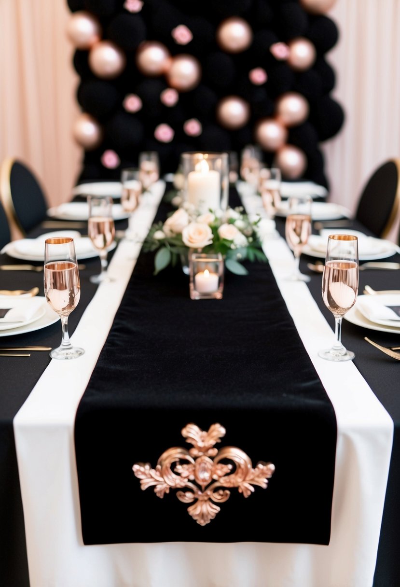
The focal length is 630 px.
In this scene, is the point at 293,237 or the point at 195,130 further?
the point at 195,130

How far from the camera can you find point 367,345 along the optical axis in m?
1.19

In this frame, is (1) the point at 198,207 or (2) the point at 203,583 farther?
(1) the point at 198,207

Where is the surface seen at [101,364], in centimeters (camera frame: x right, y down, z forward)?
(-17, 12, 108)

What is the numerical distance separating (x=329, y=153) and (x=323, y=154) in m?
0.54

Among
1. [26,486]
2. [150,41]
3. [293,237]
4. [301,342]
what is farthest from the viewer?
[150,41]

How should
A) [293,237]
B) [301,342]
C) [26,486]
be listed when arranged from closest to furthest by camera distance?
[26,486] < [301,342] < [293,237]

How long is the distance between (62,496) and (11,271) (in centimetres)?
92

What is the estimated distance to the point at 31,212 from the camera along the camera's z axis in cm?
286

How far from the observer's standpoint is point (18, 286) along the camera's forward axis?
1.60m

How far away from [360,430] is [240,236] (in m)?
0.74

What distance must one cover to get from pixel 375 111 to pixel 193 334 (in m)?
4.12

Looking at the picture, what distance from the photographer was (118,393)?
97cm

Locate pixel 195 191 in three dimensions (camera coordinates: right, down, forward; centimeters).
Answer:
(-1, -30, 187)

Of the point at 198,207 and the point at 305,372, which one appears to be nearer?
the point at 305,372

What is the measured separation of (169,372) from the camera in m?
1.05

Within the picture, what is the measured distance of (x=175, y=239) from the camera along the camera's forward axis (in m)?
1.60

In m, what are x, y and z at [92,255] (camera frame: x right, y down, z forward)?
(-0.31, -0.11, 1.85)

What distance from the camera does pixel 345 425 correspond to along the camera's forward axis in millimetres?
924

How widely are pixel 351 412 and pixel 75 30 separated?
3694 millimetres

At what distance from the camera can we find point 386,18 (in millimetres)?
4652

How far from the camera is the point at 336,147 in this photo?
4.93m

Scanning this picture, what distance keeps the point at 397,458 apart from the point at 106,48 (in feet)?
11.9
